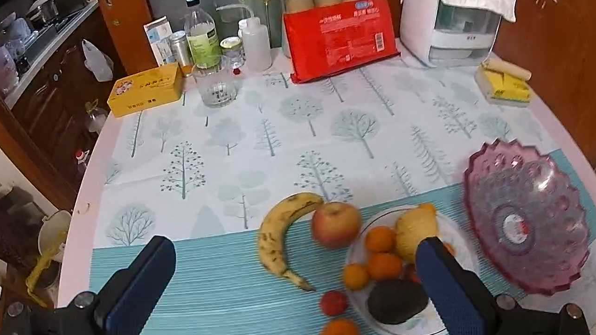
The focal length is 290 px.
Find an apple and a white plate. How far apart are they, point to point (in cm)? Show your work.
Apple: pixel (336, 221), depth: about 34.5 cm
White plate: pixel (424, 327), depth: about 29.3 cm
Gap in the image plane: about 18.1 cm
Depth gap = 34.5 - 29.3 = 5.2 cm
Distance = sqrt(gap in the image plane^2 + depth gap^2) = sqrt(18.1^2 + 5.2^2) = 18.8 cm
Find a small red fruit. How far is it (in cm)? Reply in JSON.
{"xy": [334, 302], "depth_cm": 30.6}
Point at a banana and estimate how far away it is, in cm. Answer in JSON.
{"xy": [271, 234], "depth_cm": 36.7}
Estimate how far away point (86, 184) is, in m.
0.47
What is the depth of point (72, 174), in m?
1.23
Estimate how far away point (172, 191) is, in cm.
45.4
